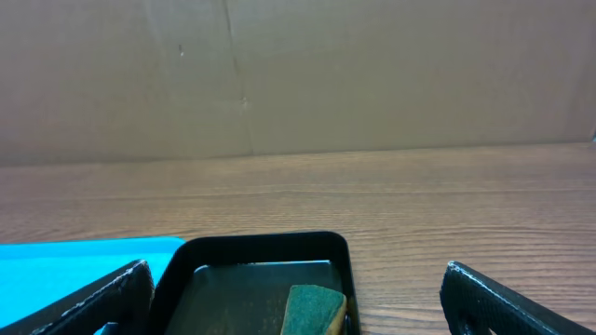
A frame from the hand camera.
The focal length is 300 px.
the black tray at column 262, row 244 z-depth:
34.2 cm
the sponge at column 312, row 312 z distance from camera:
25.7 cm
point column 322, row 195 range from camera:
48.2 cm
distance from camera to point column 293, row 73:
56.7 cm
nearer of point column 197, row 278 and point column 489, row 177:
Point column 197, row 278
